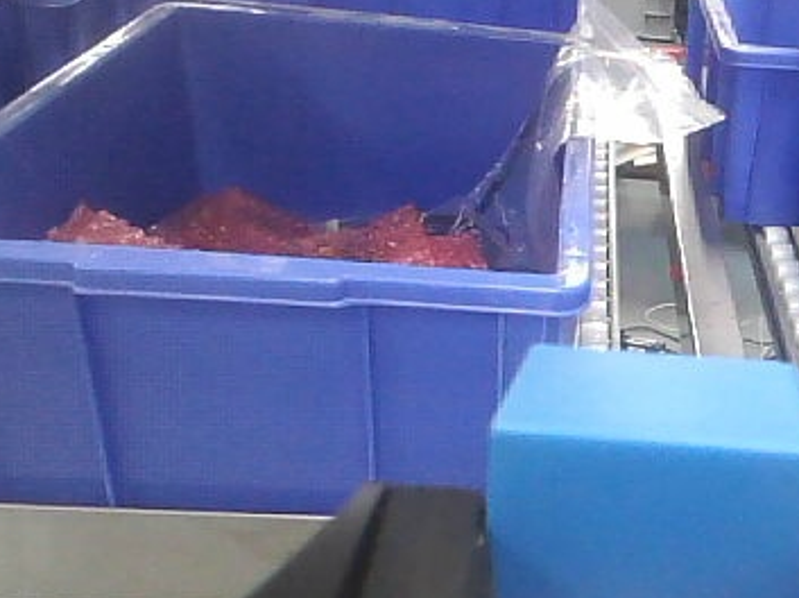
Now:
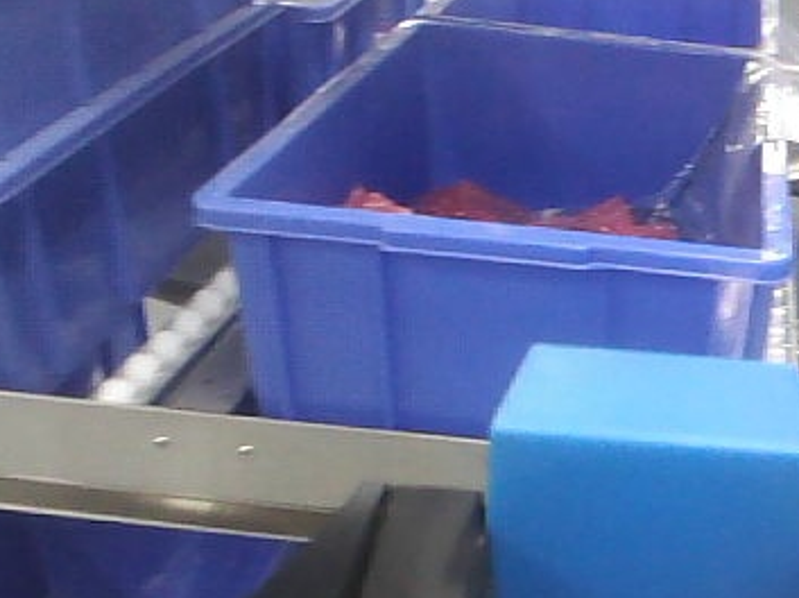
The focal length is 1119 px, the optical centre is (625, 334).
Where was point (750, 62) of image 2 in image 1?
[563, 48]
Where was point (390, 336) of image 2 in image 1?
[101, 395]
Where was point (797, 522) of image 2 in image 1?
moved
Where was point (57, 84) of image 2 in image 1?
out of view
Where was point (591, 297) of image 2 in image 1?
[350, 339]
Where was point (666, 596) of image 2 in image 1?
moved
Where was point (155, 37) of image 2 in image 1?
out of view
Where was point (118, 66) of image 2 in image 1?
out of view
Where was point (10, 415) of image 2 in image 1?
out of view
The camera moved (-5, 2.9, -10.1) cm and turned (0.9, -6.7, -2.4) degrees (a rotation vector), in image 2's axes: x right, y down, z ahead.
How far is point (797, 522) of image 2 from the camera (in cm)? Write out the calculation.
In image 1: it moved, so can't triangulate
Depth ≈ 10.8 cm
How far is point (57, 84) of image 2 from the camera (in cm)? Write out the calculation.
In image 1: out of view, so can't triangulate
Depth ≈ 74.9 cm
